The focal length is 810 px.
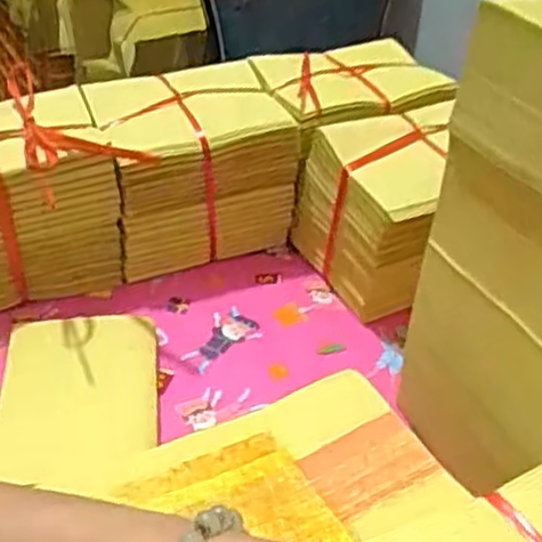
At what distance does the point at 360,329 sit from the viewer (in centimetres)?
69.5

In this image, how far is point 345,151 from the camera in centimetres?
66.3

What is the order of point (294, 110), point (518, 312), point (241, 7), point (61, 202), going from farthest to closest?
point (241, 7) > point (294, 110) > point (61, 202) > point (518, 312)

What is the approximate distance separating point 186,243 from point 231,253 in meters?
0.050

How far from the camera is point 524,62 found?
43.3 cm

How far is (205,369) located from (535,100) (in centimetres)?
32.9

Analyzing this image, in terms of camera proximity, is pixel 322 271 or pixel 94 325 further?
pixel 322 271

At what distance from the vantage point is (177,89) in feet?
2.359

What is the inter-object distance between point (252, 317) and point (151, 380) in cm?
11.0

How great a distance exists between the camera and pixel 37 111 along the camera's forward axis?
0.649 meters

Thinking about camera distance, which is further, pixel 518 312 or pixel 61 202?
pixel 61 202

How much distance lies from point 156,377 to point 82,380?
58mm

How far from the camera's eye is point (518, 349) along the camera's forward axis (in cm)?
48.7

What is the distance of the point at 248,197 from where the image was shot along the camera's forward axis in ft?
2.338

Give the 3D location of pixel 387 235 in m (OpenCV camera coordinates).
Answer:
(0.088, -0.027, 0.636)

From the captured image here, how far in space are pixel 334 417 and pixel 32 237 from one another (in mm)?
287

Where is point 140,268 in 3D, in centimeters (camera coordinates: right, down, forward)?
(-11.4, -0.2, 70.4)

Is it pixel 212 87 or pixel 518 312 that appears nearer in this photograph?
pixel 518 312

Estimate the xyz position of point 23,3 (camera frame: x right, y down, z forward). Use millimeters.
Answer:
(-568, -612, 1815)

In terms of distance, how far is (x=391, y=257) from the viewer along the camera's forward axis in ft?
2.129

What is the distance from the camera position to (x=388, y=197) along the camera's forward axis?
62.2 centimetres

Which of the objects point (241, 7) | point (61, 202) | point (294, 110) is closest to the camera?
point (61, 202)
